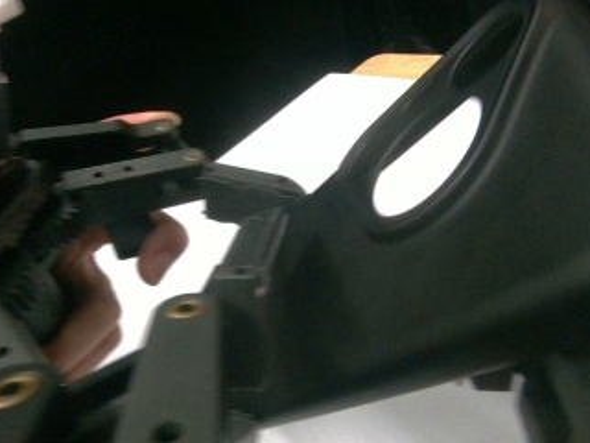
> What's the straight distance from the case seen at x=498, y=250 over to pixel x=301, y=119?
around 48.7 centimetres
> what's the gap in depth from the case seen at x=498, y=250 to pixel x=301, y=119
around 46.7 centimetres
> what is distance of pixel x=482, y=360 to the camera
around 6.1 centimetres
> camera to pixel x=330, y=340 distance pls
around 8.4 centimetres
> Give the depth of pixel x=135, y=95 relative to the camera.
around 95.1 centimetres
> camera to pixel x=487, y=360 distance pls
around 6.0 centimetres
